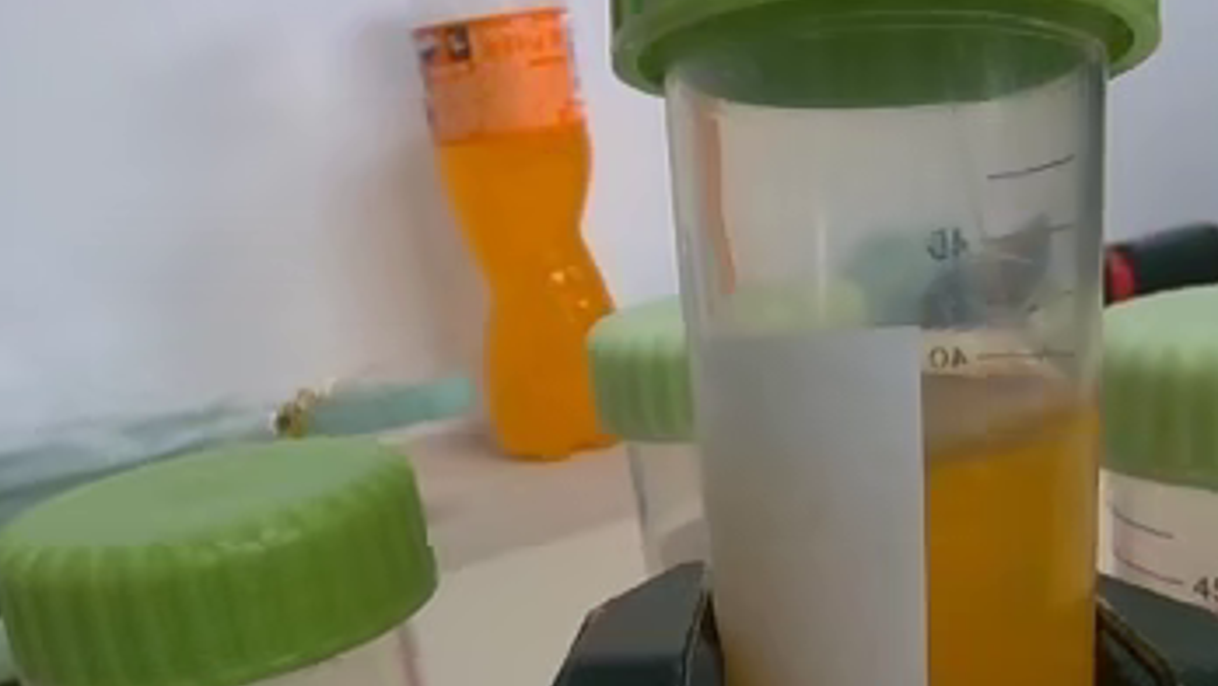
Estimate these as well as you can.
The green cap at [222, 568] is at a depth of 4 in.
